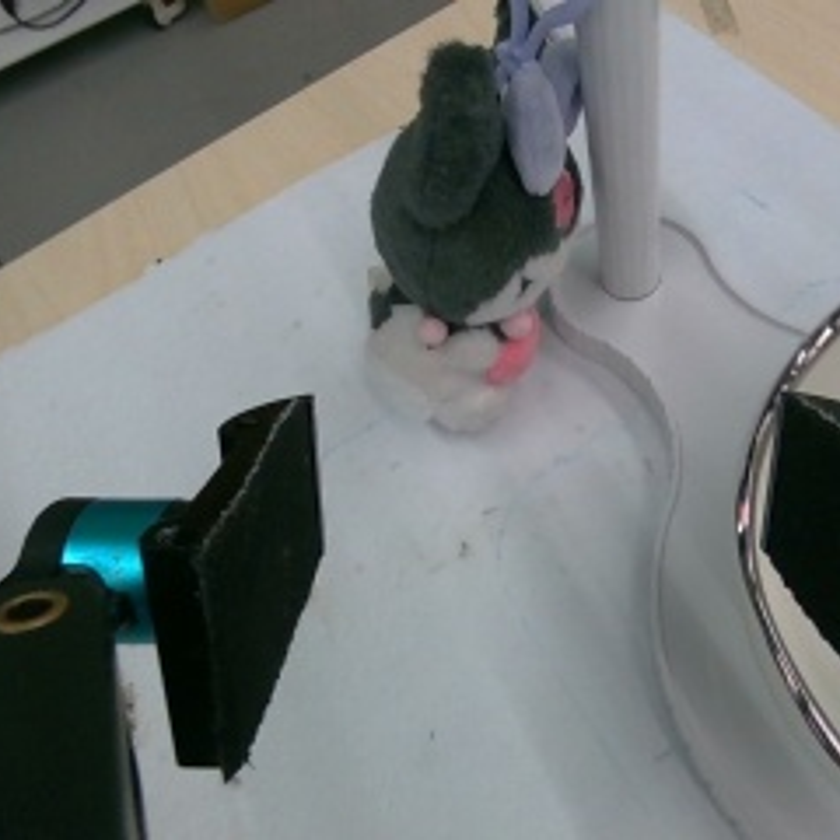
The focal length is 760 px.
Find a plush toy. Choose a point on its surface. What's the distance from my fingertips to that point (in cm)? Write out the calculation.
Where the fingertips would meet: at (523, 477), depth ~ 11.2 cm
Plush toy: at (477, 194), depth ~ 18.1 cm
Forward = object depth - fingertip depth = 18.1 - 11.2 = 6.9 cm
Right of the fingertips ~ -0.5 cm
Down from the fingertips ~ -6.2 cm
Distance = sqrt(forward**2 + right**2 + down**2) = sqrt(6.9**2 + (-0.5)**2 + (-6.2)**2) = 9.3 cm
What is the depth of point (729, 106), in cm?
30.5
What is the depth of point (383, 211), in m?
0.20
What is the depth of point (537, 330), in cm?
23.4
